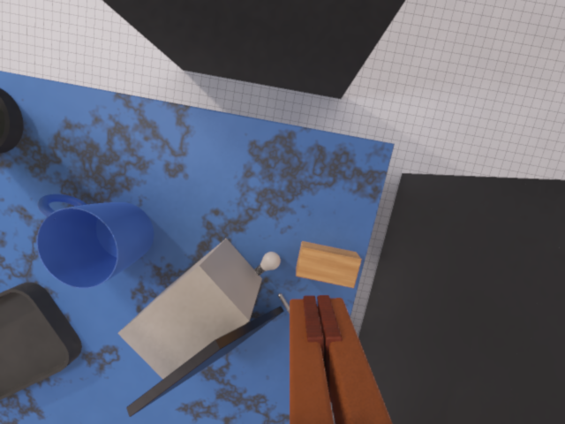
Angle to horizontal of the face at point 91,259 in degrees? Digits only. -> 86
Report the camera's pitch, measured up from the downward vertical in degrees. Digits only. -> 10
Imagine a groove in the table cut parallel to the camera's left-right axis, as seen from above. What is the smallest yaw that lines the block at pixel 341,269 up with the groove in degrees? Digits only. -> 11
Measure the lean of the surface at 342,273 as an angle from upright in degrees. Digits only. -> 90
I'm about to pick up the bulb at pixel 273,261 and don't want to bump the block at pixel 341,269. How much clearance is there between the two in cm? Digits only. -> 2.4
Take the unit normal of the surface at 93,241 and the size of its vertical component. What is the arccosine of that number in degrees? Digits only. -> 83
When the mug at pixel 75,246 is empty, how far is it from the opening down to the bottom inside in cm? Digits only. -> 7.9
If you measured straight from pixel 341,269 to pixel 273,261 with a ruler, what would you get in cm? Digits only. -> 8.8
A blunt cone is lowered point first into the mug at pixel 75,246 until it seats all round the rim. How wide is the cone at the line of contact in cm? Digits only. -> 9.2
